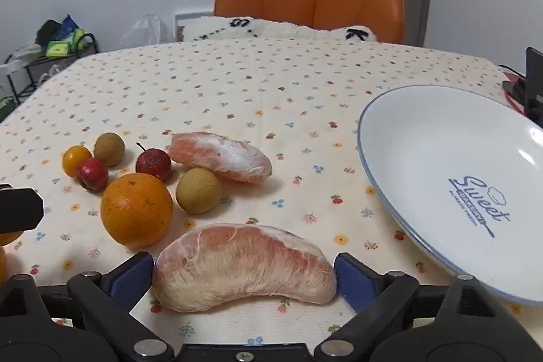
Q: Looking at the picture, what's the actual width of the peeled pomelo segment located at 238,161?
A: 23 millimeters
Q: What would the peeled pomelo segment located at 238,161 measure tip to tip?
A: 66 millimeters
